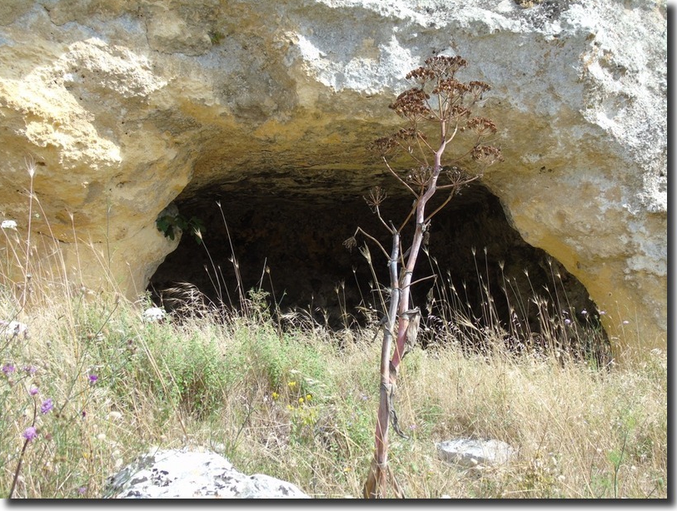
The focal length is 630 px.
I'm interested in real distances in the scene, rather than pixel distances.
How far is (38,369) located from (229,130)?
187 cm

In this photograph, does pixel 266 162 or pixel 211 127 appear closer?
pixel 211 127

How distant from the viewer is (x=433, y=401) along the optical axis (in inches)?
116

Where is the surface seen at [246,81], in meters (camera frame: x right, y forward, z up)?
(-0.50, 3.37, 0.93)

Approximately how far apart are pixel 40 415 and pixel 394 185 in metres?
3.56

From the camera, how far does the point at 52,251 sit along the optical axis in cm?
346

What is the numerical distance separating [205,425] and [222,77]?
71.9 inches

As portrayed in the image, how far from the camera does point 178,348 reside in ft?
9.55

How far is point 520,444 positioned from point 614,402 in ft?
2.11

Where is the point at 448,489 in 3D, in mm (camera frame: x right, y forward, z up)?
(368, 2101, -786)

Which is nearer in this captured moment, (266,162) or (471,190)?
(266,162)

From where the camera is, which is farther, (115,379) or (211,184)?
(211,184)

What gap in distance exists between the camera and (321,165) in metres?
4.37

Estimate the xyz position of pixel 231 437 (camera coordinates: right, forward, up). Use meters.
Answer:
(-0.41, 2.40, -0.70)

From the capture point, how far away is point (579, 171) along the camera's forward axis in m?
3.71

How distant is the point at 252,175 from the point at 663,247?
9.07ft

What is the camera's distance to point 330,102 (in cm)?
336

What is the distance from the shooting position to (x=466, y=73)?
3379 mm

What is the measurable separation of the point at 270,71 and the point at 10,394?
208 cm

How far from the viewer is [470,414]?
2.80 meters

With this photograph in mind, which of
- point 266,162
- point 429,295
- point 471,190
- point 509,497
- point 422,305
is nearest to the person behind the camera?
point 509,497

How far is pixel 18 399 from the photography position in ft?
7.02

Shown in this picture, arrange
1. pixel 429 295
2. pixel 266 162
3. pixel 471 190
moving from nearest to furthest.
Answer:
1. pixel 429 295
2. pixel 266 162
3. pixel 471 190
